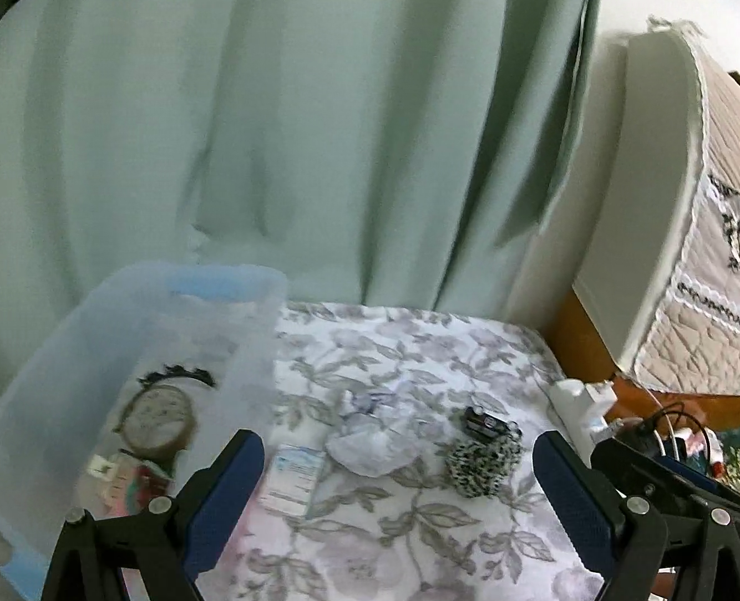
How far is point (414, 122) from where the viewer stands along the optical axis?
14.53 inches

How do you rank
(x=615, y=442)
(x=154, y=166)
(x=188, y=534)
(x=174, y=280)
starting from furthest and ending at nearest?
(x=154, y=166), (x=174, y=280), (x=615, y=442), (x=188, y=534)

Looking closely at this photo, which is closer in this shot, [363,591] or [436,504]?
[363,591]

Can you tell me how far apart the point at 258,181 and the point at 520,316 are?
0.48m

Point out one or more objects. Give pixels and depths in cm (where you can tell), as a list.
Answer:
- small white-blue box (293, 476): 27.4 cm
- tape roll (157, 421): 27.7 cm
- quilted cover (731, 235)
- dark hair clip (487, 421): 34.4 cm
- black-and-white scrunchie (481, 459): 29.9 cm
- clear plastic bin (93, 346)

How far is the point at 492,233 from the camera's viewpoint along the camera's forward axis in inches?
17.88

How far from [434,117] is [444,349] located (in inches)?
12.71

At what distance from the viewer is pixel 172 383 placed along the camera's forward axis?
12.62 inches

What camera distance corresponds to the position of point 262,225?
0.46 metres

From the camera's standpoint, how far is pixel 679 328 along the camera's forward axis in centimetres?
30.0

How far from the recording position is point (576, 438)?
0.34 m

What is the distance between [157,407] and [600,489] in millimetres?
368

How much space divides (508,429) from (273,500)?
0.25 metres

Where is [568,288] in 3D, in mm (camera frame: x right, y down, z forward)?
(329, -28, 500)

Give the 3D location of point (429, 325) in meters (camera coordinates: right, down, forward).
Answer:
(0.095, 0.040, 0.537)

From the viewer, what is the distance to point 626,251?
1.161 feet

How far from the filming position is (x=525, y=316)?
1.838ft

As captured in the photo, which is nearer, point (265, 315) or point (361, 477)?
point (265, 315)
